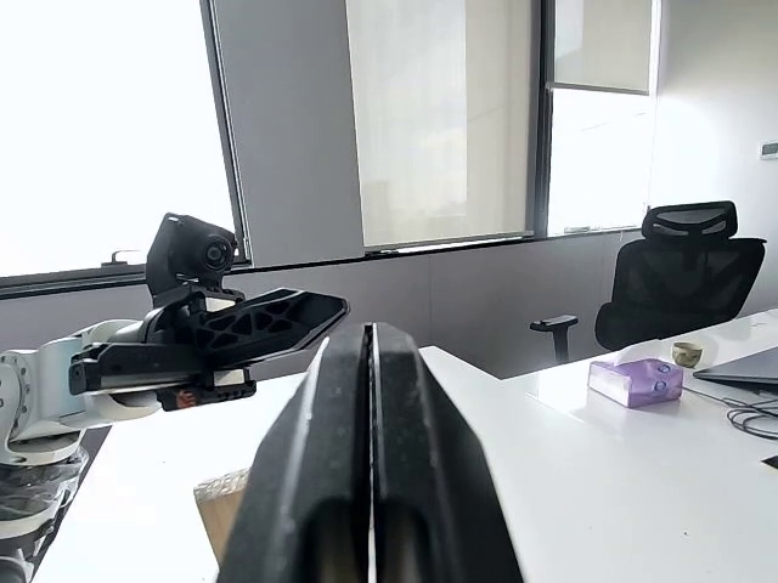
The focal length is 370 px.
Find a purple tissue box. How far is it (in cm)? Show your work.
Location: (647, 381)
Edges: (634, 362), (637, 407)
Size in pixels = sqrt((637 - 634)**2 + (407 - 362)**2) = 45 px
Real size ~ 8.0 cm
Distance from the camera = focal length * real size / size in pixels = 370 * 8.0 / 45 = 65.8 cm
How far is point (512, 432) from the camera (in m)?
0.61
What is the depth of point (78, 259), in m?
1.28
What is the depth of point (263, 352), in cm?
21.8
